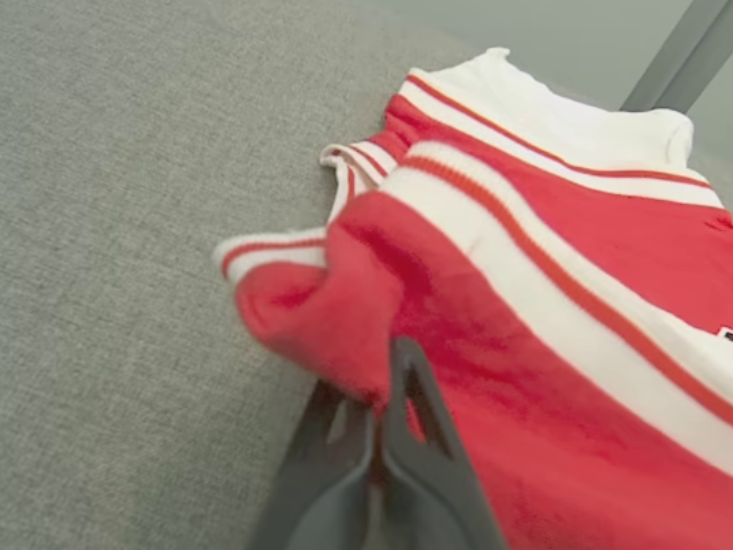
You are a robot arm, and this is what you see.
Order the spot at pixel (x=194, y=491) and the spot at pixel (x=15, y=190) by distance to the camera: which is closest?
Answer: spot at pixel (x=194, y=491)
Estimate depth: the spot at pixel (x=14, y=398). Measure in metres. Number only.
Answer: 0.144
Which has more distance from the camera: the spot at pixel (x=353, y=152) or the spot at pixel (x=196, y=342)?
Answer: spot at pixel (x=353, y=152)
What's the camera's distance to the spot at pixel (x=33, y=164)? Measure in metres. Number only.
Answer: 0.192
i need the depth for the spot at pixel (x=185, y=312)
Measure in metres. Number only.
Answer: 0.174
